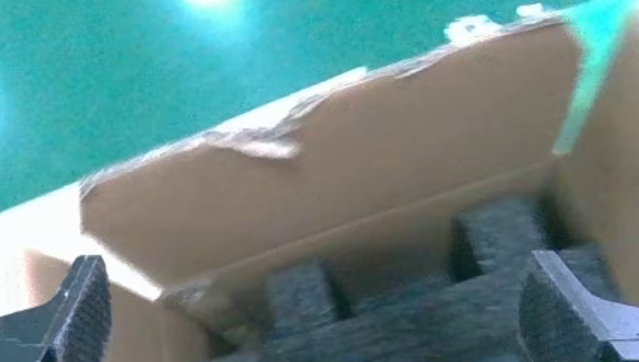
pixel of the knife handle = not in the image
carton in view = yes
